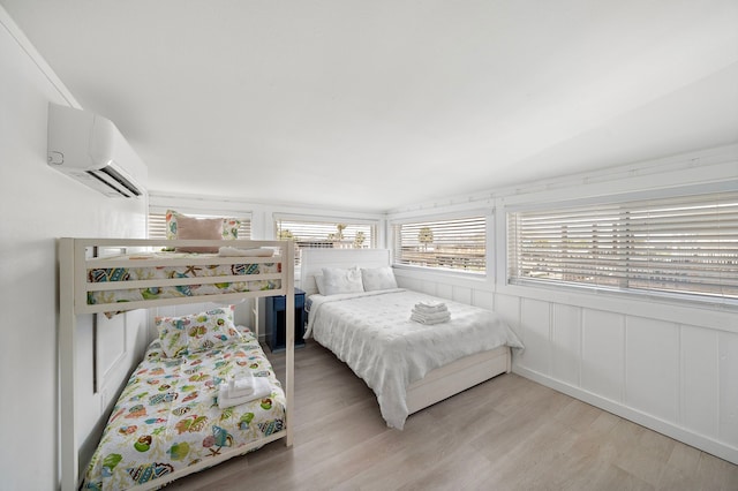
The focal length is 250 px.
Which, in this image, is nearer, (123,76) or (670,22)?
(670,22)

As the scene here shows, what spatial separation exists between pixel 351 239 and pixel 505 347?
2957 mm

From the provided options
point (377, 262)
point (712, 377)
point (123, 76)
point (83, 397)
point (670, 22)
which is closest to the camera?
point (670, 22)

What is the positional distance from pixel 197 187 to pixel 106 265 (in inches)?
79.5

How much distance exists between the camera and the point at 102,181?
135cm

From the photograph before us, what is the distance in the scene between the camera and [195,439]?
148 cm

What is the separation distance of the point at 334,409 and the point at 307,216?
9.37ft

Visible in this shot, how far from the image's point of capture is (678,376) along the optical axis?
186 centimetres

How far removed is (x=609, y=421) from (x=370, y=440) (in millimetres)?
1951

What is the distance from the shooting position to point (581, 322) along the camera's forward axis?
2.33m

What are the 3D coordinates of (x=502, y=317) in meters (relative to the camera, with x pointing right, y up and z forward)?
(1.51, -0.82, 2.84)

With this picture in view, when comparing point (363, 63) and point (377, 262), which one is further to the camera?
point (377, 262)

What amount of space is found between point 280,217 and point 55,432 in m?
3.10

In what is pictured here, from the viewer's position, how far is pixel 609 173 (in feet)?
7.14

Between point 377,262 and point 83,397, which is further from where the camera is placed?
point 377,262

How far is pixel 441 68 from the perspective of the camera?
1.01 meters

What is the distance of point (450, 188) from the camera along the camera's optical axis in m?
3.08

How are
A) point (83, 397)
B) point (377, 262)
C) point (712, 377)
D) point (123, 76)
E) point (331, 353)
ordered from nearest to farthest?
1. point (123, 76)
2. point (83, 397)
3. point (712, 377)
4. point (331, 353)
5. point (377, 262)

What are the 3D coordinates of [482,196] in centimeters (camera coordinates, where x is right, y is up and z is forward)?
(143, 62, 316)

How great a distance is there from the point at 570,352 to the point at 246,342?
3.25m

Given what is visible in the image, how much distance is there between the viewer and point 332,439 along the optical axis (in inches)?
71.6

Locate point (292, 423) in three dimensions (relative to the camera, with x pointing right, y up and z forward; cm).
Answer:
(-54, -125, 176)

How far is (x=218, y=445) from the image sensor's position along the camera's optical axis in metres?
1.54
